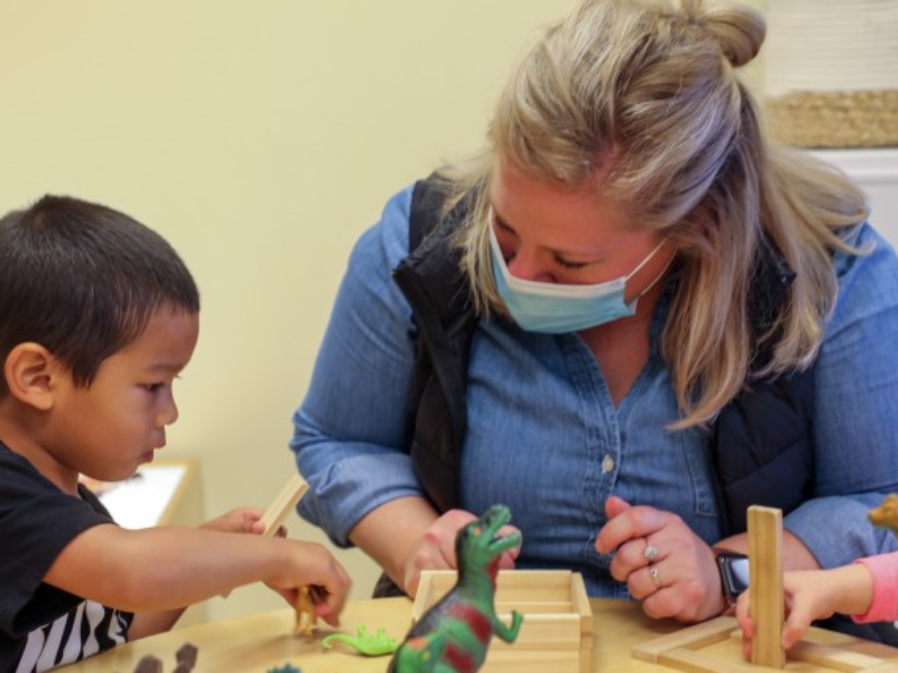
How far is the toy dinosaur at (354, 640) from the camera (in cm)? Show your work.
Endpoints: (324, 636), (398, 646)
Physical size ~ 6.1 cm
Size in the image = sqrt((398 - 324)**2 + (646 - 636)**2) = 75 px
Focal length ~ 1430 px
Depth = focal length * physical size / size in the image = 1430 * 6.1 / 75 = 116.3 cm
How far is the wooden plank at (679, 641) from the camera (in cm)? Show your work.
Endpoints: (634, 656), (737, 624)
Physical size ~ 9.0 cm
Size in the image = sqrt((737 - 634)**2 + (656 - 624)**2) = 108 px
Depth = focal length * physical size / size in the image = 1430 * 9.0 / 108 = 119.2 cm
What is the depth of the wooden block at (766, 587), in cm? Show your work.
Endpoints: (764, 506), (767, 666)
Physical size ~ 12.7 cm
Size in the image = sqrt((767 - 764)**2 + (666 - 506)**2) = 160 px
Depth = focal length * physical size / size in the image = 1430 * 12.7 / 160 = 113.5 cm
